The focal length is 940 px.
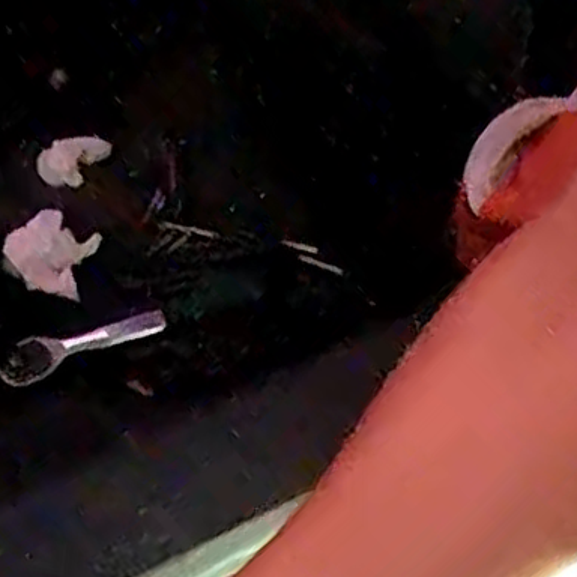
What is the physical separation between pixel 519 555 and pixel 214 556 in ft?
0.568

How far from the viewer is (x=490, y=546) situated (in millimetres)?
317

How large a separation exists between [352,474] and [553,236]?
0.106 metres

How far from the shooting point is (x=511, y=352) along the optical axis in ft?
1.030

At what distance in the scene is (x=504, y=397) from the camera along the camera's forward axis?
31.3 cm

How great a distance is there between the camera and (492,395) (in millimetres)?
314

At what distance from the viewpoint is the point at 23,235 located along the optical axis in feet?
2.324

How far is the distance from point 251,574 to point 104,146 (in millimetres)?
538

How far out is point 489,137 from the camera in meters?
0.524

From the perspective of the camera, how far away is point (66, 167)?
0.792 m

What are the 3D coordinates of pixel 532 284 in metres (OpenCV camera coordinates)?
(0.079, -0.001, 0.311)

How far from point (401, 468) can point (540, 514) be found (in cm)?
4.8

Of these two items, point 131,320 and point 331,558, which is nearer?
point 331,558

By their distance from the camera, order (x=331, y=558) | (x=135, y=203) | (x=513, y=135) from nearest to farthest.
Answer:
(x=331, y=558) < (x=513, y=135) < (x=135, y=203)

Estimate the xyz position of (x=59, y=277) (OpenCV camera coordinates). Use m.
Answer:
(-0.171, -0.008, 0.703)

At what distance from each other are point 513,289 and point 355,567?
0.356ft

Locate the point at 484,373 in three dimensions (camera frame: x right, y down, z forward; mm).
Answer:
(65, 29, 317)

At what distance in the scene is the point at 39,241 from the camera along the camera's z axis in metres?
0.714

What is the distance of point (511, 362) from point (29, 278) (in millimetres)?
469

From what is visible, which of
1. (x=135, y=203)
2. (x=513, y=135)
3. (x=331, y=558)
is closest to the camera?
(x=331, y=558)

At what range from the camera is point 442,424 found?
32.1cm

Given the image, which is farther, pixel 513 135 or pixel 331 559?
pixel 513 135

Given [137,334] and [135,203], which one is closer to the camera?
[137,334]
